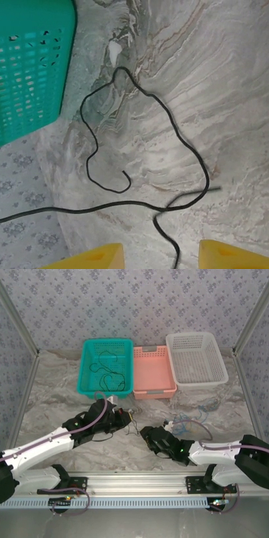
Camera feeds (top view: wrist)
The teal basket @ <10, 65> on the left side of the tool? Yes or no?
yes
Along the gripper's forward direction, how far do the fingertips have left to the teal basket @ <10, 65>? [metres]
0.176 m in the pointing direction.
